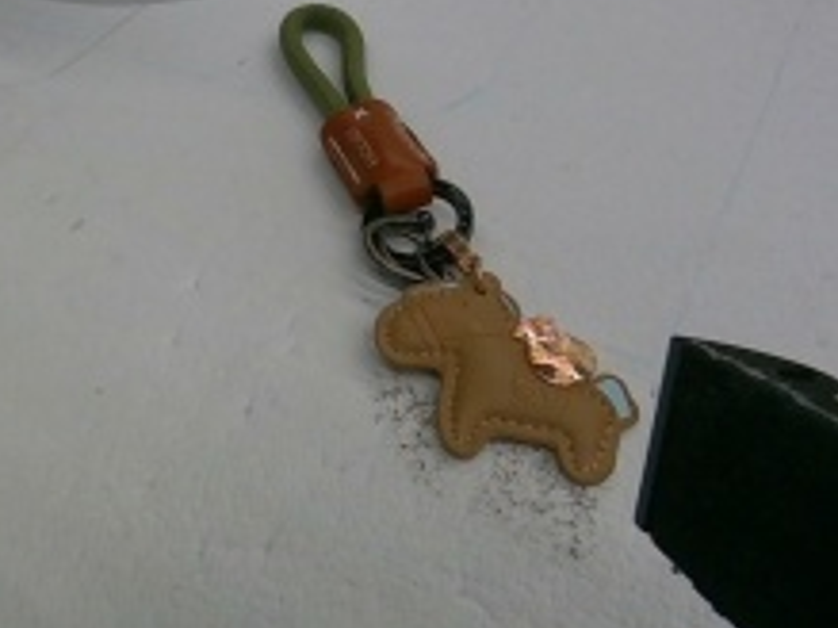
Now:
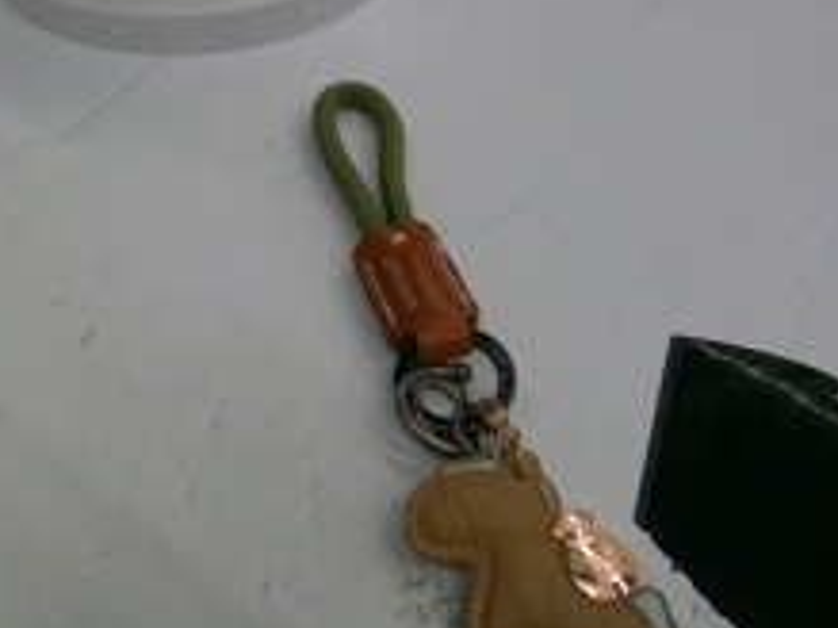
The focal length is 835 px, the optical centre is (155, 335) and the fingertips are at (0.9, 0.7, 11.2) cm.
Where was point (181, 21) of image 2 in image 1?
out of view
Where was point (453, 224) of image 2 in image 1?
[413, 110]
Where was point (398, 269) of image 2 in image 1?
[359, 136]
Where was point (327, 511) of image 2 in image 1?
[305, 343]
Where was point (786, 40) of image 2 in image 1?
out of view
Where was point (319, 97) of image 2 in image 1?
[285, 19]
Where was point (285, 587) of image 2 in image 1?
[268, 406]
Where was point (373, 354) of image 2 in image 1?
[342, 216]
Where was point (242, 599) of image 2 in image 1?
[229, 419]
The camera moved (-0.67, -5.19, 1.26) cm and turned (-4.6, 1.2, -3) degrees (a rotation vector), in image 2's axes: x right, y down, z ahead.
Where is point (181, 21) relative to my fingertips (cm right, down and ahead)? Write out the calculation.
In image 1: out of view, so can't triangulate
Depth by eye ≈ 27.6 cm
Right of the camera = (x - centre x) × depth / focal length = (181 - 155) × 27.6 / 835 = 0.9 cm
Down from the camera = (y - centre y) × depth / focal length = (21 - 335) × 27.6 / 835 = -10.4 cm
From the fingertips = (right, down, depth) - fingertips = (0.9, -10.4, 27.6) - (0.9, 0.7, 11.2) = (0.0, -11.1, 16.4) cm
If I closed now, would that point be between the fingertips? no
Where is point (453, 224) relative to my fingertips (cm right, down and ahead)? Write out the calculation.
In image 1: (413, 110)
Lens distortion: small
Without the rotation = (413, 110) rotated by (4.6, -1.2, 3) degrees = (413, 52)
Disparity in y = 52 - 224 = -172 px
Pixels from centre = 52 - 335 = -283 px
Depth = (focal length × move down - pixels from centre × move ahead) / disparity = (835 × (-5.19) - (-283) × 1.26) / (-172) = (-4333.65 - (-356.58)) / (-172) = -3977.07 / (-172) = 23.1 cm
Right of the camera = (x - centre x) × depth / focal length = (453 - 155) × 23.1 / 835 = 8.2 cm
Down from the camera = (y - centre y) × depth / focal length = (224 - 335) × 23.1 / 835 = -3.1 cm
From the fingertips = (right, down, depth) - fingertips = (8.2, -3.1, 23.1) - (0.9, 0.7, 11.2) = (7.3, -3.8, 11.9) cm
If I closed now, would that point be between the fingertips? no
